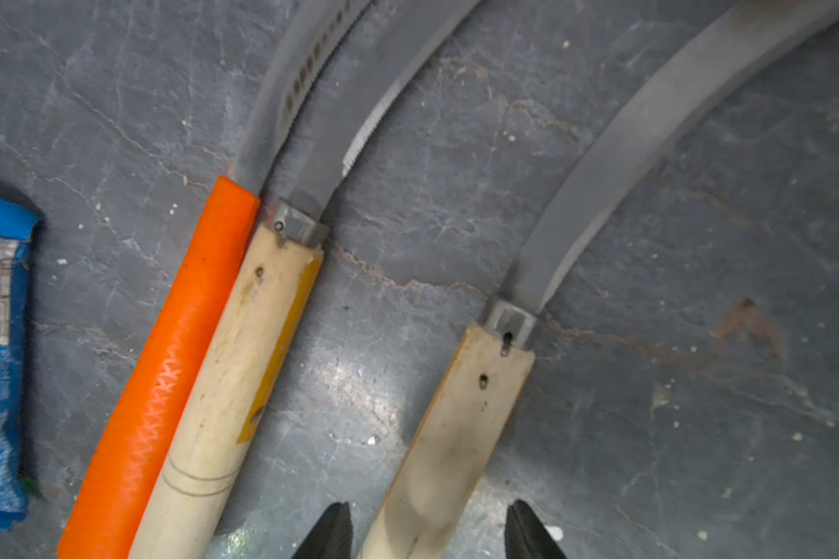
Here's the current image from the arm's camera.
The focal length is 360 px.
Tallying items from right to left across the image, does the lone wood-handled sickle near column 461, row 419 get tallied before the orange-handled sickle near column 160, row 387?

yes

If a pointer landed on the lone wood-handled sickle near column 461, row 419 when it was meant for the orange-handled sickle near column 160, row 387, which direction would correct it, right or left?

left

